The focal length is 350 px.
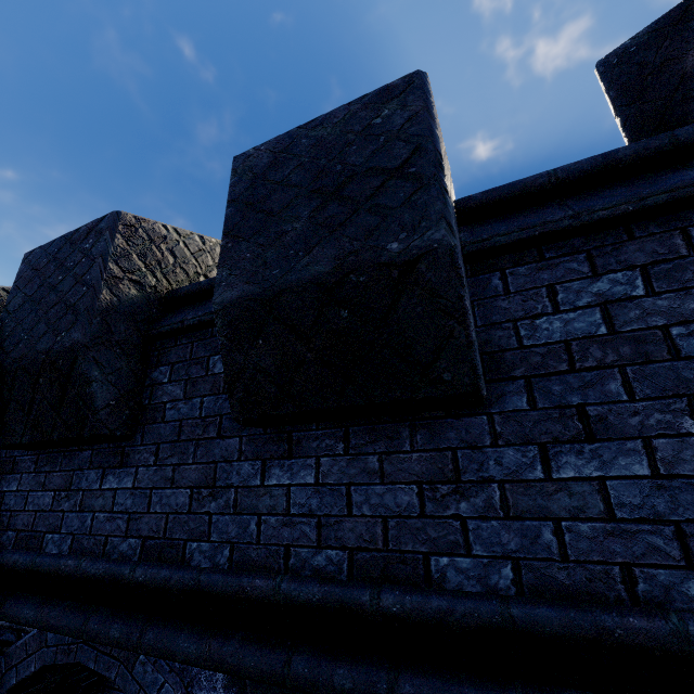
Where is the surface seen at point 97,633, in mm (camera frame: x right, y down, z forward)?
(-1633, 1874, 2268)

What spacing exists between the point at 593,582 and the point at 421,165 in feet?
6.23

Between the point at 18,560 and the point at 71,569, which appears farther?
the point at 18,560

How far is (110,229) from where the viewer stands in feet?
9.05

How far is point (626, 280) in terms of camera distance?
1.60 metres

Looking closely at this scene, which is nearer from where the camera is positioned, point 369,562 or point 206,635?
point 369,562

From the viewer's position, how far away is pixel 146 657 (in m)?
2.45

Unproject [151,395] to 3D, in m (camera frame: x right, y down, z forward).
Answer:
(-1.52, 0.38, 2.70)

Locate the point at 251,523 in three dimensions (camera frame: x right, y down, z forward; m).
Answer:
(-0.55, 1.01, 1.99)

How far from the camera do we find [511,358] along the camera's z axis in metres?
1.70

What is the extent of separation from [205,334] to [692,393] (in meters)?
2.79

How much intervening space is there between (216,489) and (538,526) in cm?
177

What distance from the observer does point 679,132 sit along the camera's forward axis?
1.73m

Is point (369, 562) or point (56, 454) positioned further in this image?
point (56, 454)

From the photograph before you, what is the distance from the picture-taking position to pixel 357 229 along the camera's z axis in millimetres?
1709

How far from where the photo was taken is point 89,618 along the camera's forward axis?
2.35m

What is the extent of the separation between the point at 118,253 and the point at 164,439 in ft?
4.98

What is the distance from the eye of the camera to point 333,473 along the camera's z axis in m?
1.88

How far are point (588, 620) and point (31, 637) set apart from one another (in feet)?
13.8

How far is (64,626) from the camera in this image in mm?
2398

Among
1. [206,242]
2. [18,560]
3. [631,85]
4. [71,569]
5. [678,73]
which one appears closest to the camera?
[678,73]

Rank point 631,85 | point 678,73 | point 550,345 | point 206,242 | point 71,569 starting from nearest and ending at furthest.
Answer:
1. point 550,345
2. point 678,73
3. point 631,85
4. point 71,569
5. point 206,242

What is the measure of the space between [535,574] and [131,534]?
95.2 inches
